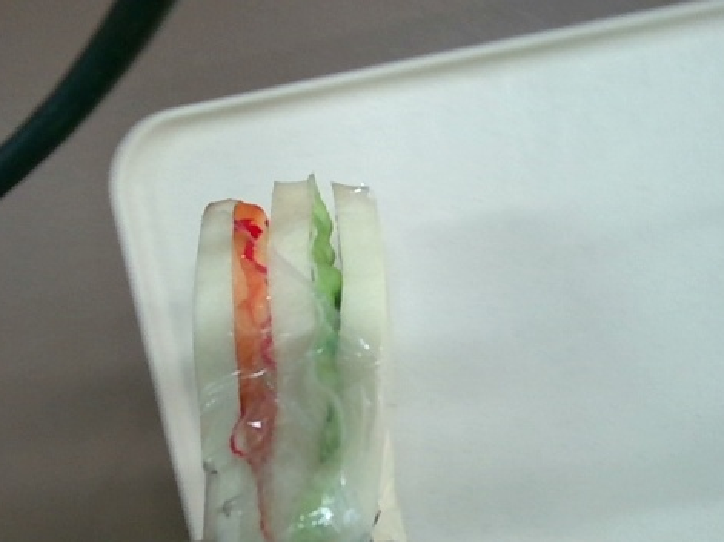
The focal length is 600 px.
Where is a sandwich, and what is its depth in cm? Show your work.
Pixel: (289, 441)
Edge pixels: (200, 431), (385, 431)
Span in the image = 385 - 200 = 185 px
Actual span ~ 4.1 cm
Depth = focal length * actual span / span in the image = 600 * 4.1 / 185 = 13.3 cm
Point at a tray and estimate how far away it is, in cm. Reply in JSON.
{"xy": [597, 318], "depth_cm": 26.4}
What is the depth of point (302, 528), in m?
0.116
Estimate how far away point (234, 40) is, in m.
0.258
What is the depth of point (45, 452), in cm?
29.9
